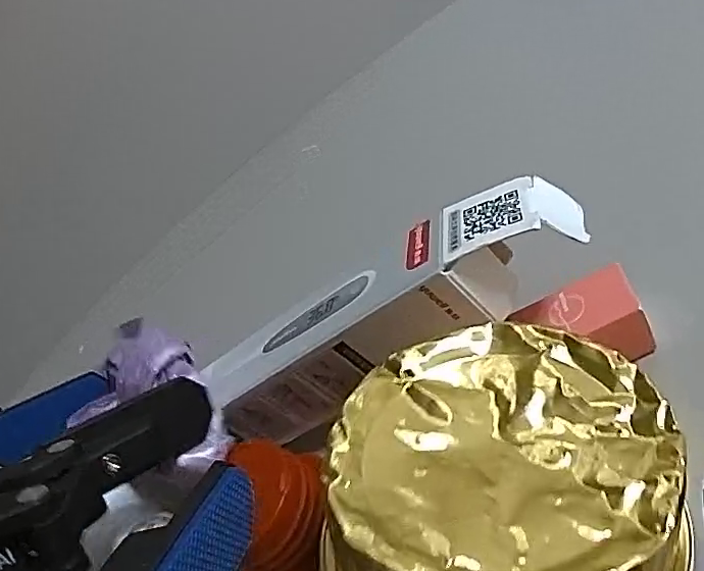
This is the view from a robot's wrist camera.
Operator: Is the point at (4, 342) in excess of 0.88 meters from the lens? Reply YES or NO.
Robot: NO.
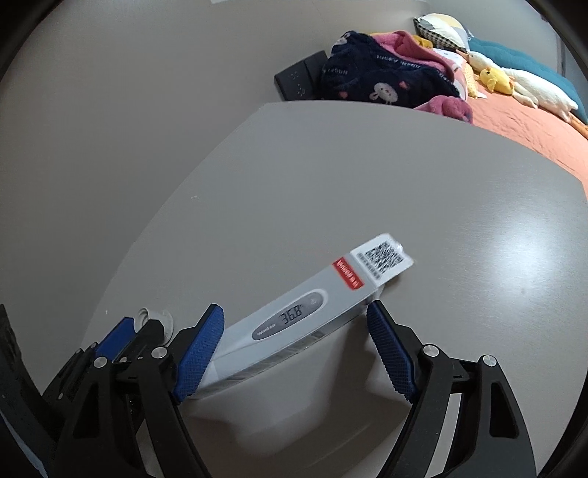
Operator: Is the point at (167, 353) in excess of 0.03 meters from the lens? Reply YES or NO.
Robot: YES.
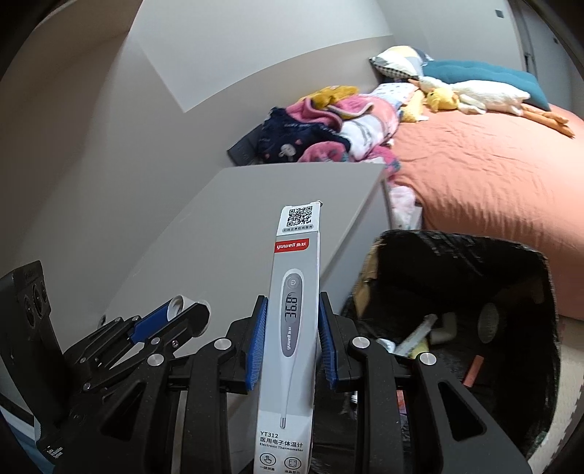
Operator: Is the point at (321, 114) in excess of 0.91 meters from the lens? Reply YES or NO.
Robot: NO.
